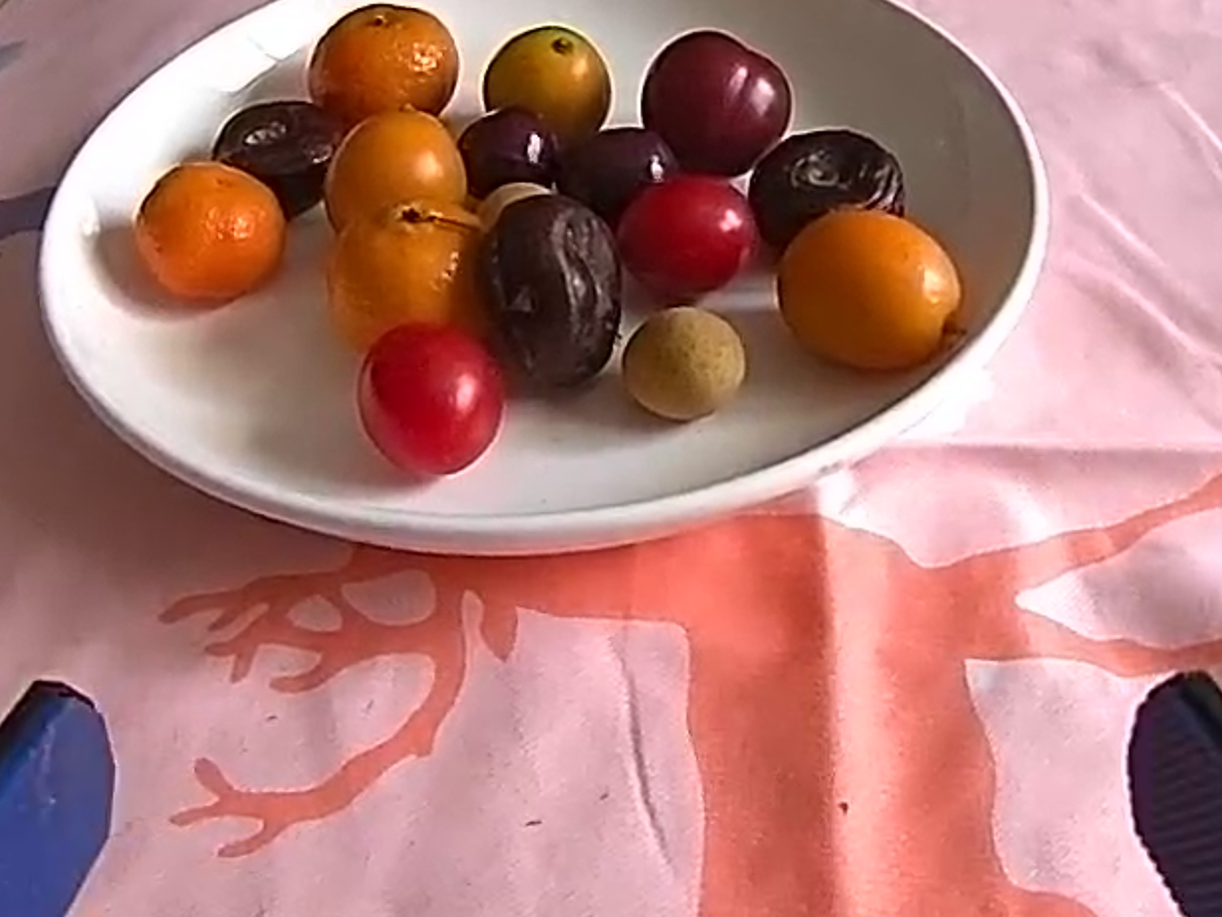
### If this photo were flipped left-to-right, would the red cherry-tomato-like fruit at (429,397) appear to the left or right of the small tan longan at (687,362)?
right

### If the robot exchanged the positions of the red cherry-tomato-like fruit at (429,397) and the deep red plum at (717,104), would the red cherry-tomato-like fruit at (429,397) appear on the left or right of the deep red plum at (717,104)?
right

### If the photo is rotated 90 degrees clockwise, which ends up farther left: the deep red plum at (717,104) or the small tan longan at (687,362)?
the small tan longan

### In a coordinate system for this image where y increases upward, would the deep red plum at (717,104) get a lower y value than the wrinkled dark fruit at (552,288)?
no

